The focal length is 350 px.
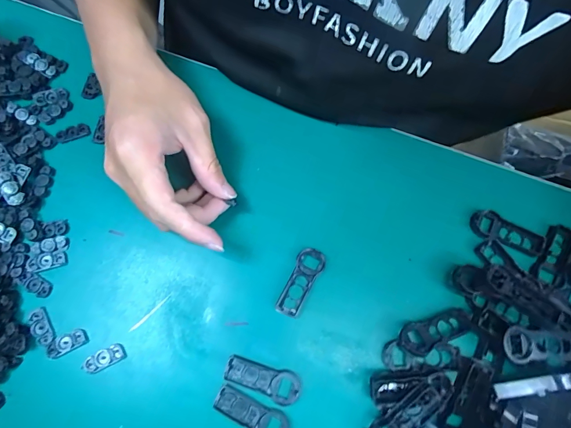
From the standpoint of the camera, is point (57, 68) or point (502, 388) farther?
point (57, 68)

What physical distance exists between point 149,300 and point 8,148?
178 millimetres

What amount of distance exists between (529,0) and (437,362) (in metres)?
0.24

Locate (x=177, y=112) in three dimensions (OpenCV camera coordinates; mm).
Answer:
(-74, -70, 240)

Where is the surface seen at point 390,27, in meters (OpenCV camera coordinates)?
(0.065, -0.116, 0.217)

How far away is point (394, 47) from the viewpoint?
225mm

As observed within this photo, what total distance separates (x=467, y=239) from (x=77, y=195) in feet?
1.07

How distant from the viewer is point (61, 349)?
256mm

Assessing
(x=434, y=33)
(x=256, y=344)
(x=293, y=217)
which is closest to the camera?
(x=434, y=33)

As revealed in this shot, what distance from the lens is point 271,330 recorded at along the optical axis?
0.877 ft

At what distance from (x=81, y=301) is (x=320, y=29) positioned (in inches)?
10.52

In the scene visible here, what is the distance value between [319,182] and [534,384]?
0.21m

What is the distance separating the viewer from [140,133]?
0.712ft

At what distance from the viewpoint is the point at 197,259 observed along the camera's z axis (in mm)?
278

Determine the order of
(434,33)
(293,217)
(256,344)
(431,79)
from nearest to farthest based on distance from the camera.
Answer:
(434,33) < (431,79) < (256,344) < (293,217)

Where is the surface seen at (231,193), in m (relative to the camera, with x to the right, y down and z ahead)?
(-0.042, -0.016, 0.270)

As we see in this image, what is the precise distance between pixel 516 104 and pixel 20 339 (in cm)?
42.3

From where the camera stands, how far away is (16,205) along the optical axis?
0.915ft

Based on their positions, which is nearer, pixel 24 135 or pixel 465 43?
pixel 465 43

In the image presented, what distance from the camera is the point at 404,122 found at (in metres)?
0.31

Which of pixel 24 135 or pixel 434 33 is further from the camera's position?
pixel 24 135

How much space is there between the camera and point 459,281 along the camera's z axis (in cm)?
25.8

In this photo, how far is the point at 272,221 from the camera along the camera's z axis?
293 mm
